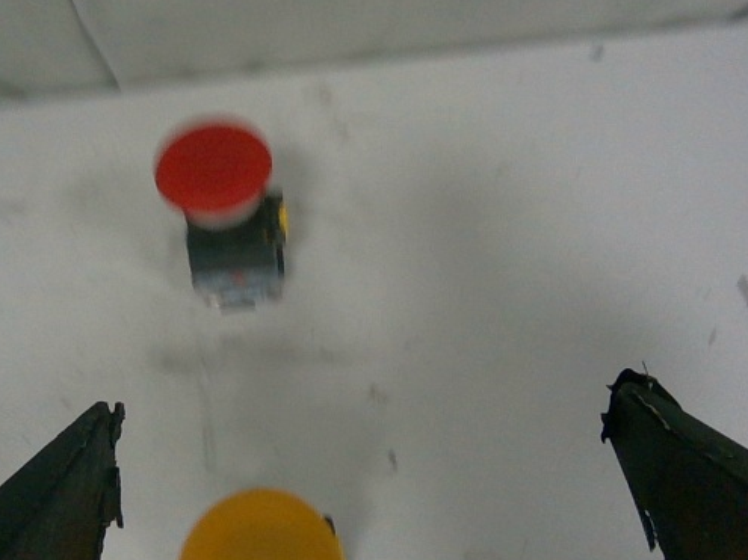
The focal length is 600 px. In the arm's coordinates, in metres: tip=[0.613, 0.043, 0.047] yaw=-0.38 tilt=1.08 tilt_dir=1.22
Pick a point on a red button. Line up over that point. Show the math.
Red button: at (218, 203)
Where the gripper would land: (331, 522)
Offset right in the image ≈ -0.032 m
Offset up in the image ≈ 0.075 m
Image right, in the arm's axes = (cos(yaw), sin(yaw)) = (cos(-0.38), sin(-0.38)) = (0.929, -0.371)
Image up, in the arm's axes = (-sin(yaw), cos(yaw)) = (0.371, 0.929)
Move = offset right * image right + offset up * image up = -0.032 * (0.929, -0.371) + 0.075 * (0.371, 0.929) = (-0.002, 0.082) m
Goal = tip + move = (0.613, 0.043) + (-0.002, 0.082) = (0.611, 0.125) m
Distance to move = sqrt((-0.002)^2 + 0.082^2) = 0.082 m
Already lined up (within 0.02 m)? 0.082 >= 0.02, so no
